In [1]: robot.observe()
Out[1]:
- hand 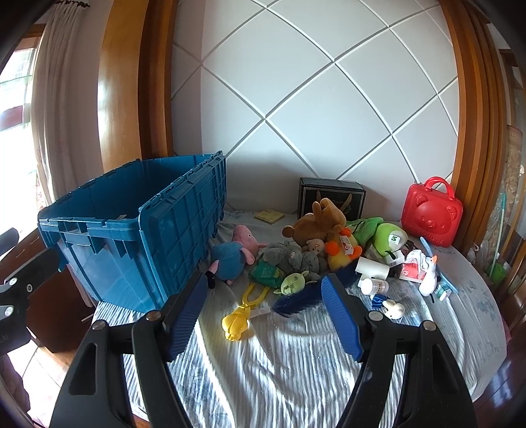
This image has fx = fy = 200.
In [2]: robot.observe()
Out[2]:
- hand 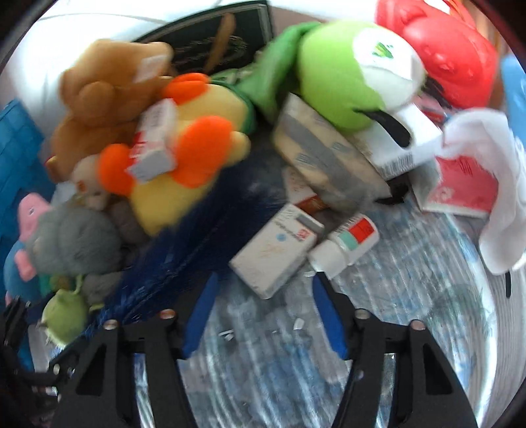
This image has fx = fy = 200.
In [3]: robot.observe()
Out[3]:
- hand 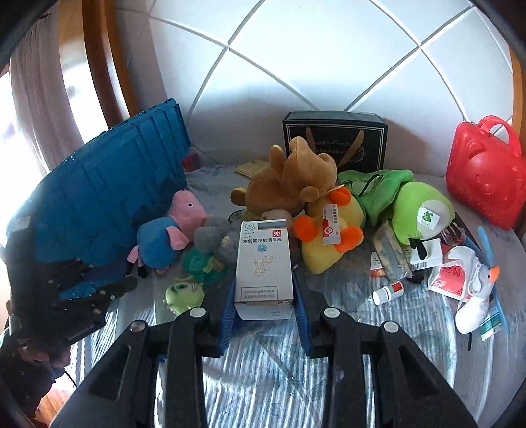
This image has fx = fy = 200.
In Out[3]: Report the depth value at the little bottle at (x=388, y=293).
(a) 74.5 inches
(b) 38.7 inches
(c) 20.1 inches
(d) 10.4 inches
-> d
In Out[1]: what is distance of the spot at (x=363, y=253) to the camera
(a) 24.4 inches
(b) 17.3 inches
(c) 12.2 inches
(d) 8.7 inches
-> a
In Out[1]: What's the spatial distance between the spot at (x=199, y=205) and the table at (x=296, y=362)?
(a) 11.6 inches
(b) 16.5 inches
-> b
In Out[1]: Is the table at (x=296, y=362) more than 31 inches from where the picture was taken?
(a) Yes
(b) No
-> b
